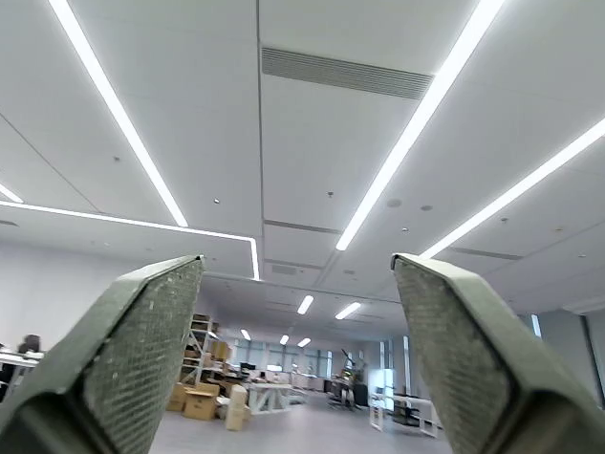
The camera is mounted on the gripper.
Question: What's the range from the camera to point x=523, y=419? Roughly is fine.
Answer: 5cm, roughly.

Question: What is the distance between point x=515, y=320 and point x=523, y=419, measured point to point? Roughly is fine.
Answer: About 2cm.

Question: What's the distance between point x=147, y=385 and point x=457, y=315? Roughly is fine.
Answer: I get 7cm.

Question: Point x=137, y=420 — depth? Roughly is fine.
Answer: Point x=137, y=420 sits about 6cm away.

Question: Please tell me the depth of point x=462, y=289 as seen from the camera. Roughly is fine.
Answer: That's 6cm.

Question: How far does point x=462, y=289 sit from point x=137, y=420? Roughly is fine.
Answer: Looks like 8cm.

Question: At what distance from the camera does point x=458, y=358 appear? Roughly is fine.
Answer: That's 6cm.

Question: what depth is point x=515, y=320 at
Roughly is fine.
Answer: 6cm.

